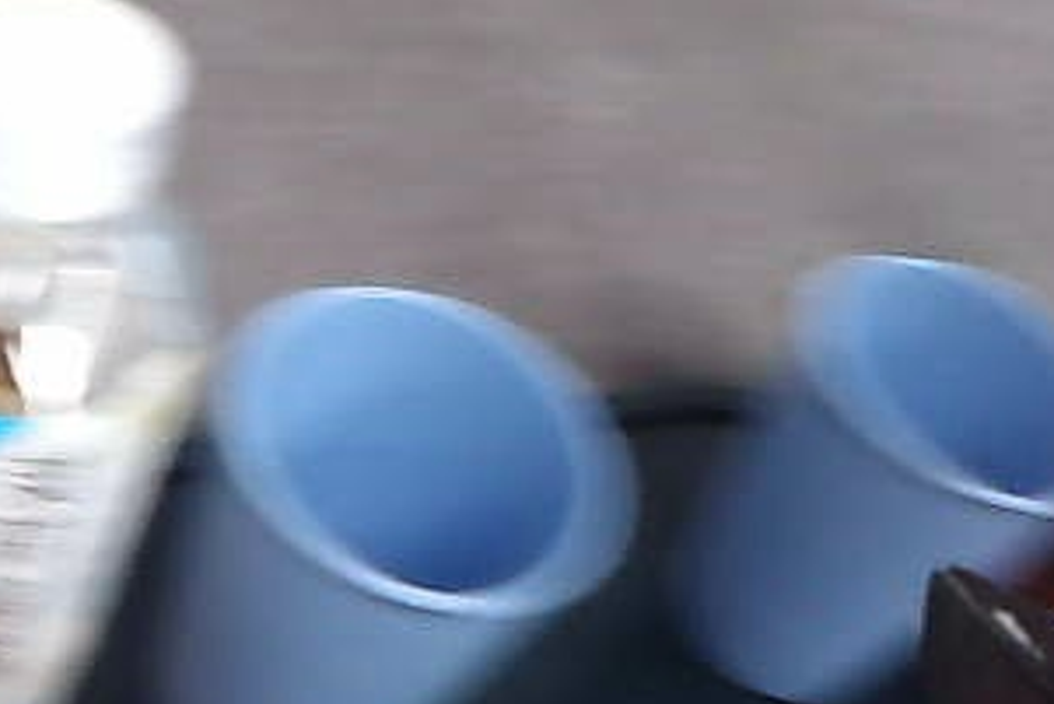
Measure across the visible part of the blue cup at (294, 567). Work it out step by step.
Physical size: about 12.3 cm
Edges: (153, 693), (543, 346)
Size in pixels = sqrt((543 - 153)^2 + (693 - 346)^2) = 522 px
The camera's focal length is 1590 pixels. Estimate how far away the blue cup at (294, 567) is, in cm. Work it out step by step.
Distance = focal length * physical size / size in pixels = 1590 * 12.3 / 522 = 37.5 cm
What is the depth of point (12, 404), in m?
0.205
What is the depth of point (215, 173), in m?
0.546
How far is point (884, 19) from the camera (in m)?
0.785
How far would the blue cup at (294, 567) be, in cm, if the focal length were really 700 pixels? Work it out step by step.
Distance = focal length * physical size / size in pixels = 700 * 12.3 / 522 = 16.5 cm
